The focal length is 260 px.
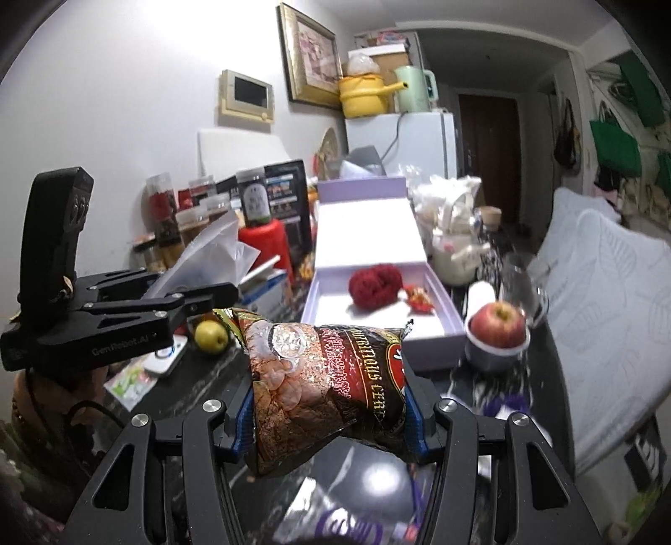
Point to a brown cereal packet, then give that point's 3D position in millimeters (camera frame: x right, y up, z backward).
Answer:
(327, 386), at (-1, -35, -87)

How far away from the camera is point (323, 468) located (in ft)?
0.72

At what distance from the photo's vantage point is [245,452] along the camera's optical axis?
0.234ft

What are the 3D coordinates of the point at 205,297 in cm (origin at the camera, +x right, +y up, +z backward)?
(-8.0, -0.7, -15.3)

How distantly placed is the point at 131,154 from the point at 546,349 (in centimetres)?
86.0

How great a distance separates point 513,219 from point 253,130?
3.83 metres

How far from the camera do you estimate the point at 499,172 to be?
9.344ft

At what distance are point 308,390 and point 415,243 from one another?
1.571 ft

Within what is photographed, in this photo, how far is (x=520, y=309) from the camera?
32.7cm

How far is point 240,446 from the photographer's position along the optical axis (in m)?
0.07

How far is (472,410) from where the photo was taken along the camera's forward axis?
248mm

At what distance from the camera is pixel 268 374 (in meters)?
0.09

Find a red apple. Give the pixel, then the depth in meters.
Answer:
(499, 323), 0.260 meters

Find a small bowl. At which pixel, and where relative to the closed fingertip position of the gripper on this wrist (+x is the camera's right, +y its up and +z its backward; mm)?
(495, 356), offset (200, -49, -130)

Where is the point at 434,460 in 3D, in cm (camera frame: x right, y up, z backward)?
(3.2, -5.3, -6.1)

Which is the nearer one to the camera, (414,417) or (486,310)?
(414,417)

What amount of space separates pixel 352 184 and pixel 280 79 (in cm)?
58.5

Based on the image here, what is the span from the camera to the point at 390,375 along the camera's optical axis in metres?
0.09

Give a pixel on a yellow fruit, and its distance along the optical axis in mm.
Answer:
[212, 336], 377 mm

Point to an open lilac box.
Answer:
(432, 331)

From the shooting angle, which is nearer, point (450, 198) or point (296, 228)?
point (450, 198)

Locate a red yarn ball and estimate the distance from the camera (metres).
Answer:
(375, 283), 0.442 metres

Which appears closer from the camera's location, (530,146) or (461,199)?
(461,199)
